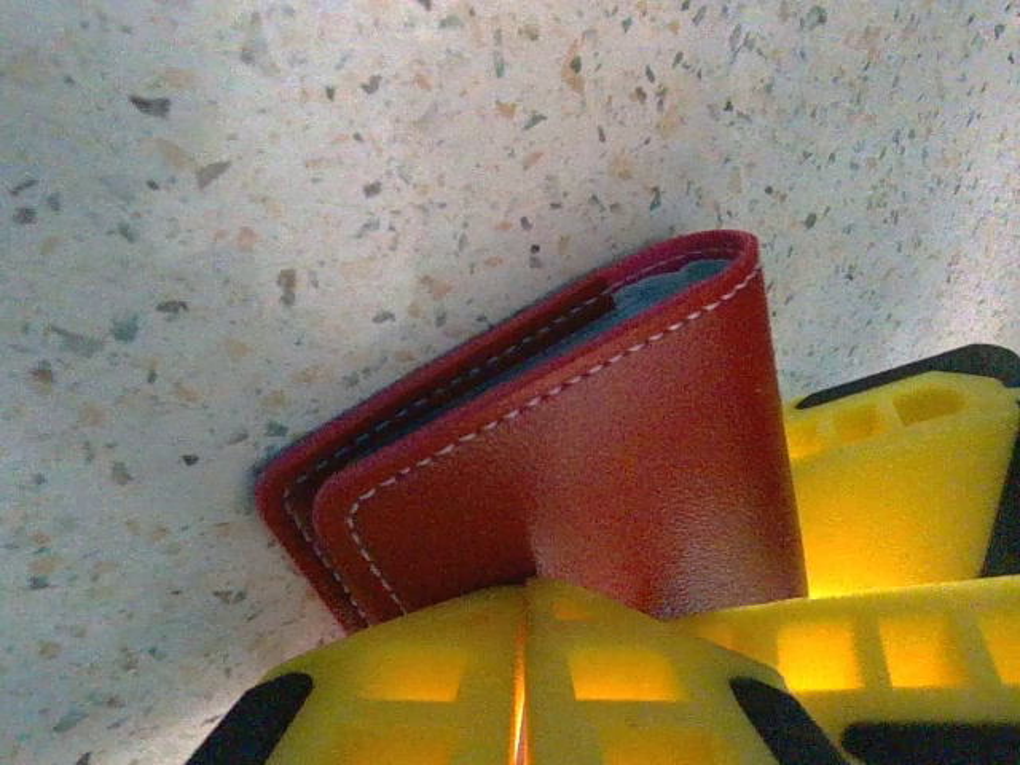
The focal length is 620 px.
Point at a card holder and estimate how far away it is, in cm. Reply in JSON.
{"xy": [593, 445], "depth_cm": 8.4}
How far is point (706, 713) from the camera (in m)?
0.06
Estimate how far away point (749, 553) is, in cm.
10.3
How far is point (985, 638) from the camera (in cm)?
7.3
